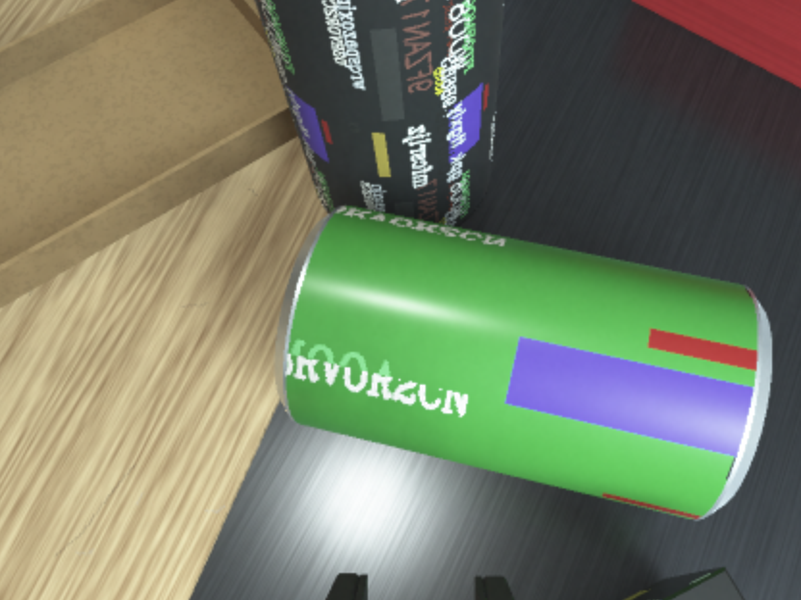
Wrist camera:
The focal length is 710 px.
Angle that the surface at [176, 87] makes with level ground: 0°
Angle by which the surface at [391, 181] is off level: 90°
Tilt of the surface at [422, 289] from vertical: 90°
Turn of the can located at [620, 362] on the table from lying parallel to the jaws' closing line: 13°
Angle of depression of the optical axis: 65°
